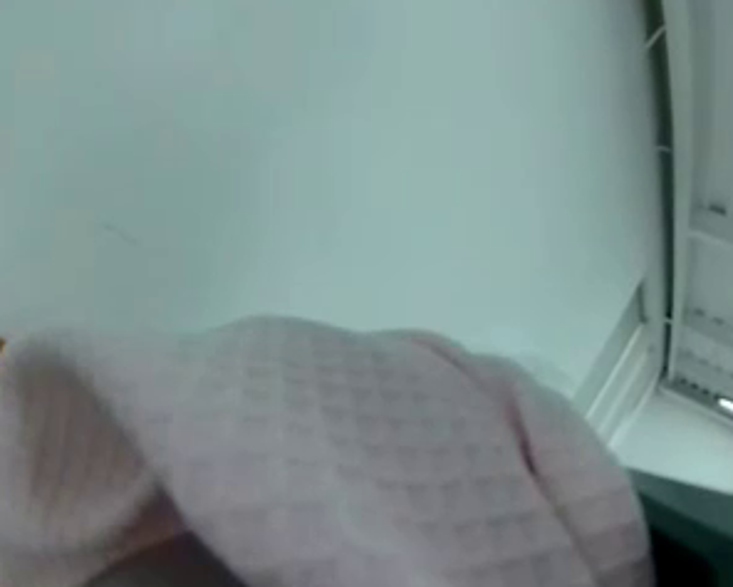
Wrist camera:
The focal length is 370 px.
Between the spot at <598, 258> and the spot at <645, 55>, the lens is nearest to the spot at <645, 55>.
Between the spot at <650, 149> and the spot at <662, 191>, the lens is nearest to the spot at <650, 149>.
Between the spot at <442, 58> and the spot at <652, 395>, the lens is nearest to the spot at <442, 58>.
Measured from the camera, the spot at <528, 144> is 1.02 meters away.
